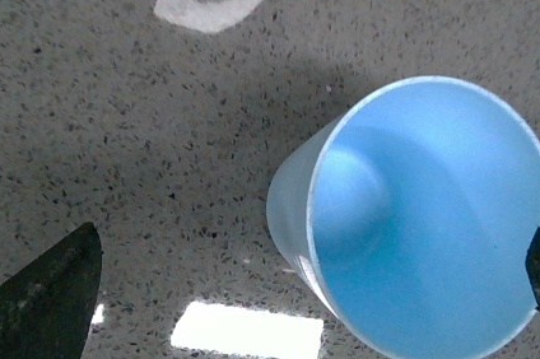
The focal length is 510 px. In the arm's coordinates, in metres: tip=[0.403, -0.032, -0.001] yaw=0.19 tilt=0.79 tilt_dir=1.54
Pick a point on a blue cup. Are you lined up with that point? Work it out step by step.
Blue cup: pixel (408, 209)
Spot straight below the gripper: (225, 260)
Offset right in the image ≈ 0.071 m
Offset up in the image ≈ 0.022 m
Image right, in the arm's axes = (cos(yaw), sin(yaw)) = (cos(0.19), sin(0.19)) = (0.982, 0.189)
Image up, in the arm's axes = (-sin(yaw), cos(yaw)) = (-0.189, 0.982)
Move = offset right · image right + offset up · image up = 0.071 · (0.982, 0.189) + 0.022 · (-0.189, 0.982) = (0.066, 0.035) m
Target = tip + move = (0.403, -0.032) + (0.066, 0.035) = (0.469, 0.003) m
Distance to move = √(0.066² + 0.035²) = 0.075 m
Lined up (within 0.02 m)? 0.075 ≥ 0.02, so no
